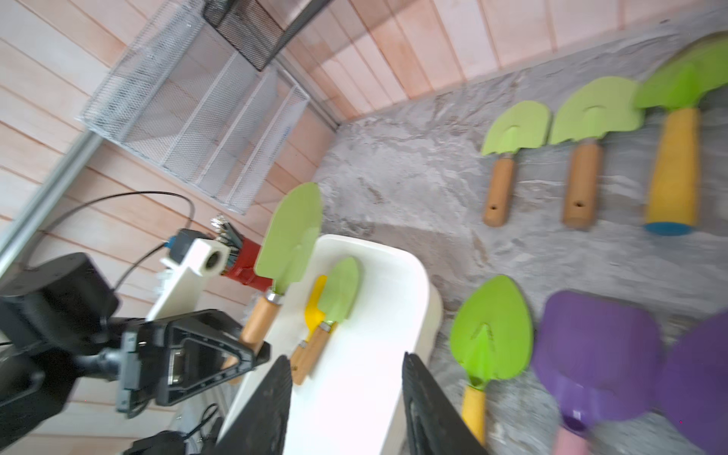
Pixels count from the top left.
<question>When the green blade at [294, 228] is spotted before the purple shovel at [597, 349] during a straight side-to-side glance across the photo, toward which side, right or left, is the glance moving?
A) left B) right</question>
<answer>B)</answer>
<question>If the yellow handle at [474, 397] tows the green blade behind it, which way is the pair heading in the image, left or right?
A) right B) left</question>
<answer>A)</answer>
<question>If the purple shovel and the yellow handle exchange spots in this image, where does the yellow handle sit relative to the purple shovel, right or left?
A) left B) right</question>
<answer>B)</answer>
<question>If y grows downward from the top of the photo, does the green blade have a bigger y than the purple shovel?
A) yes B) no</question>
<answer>B)</answer>
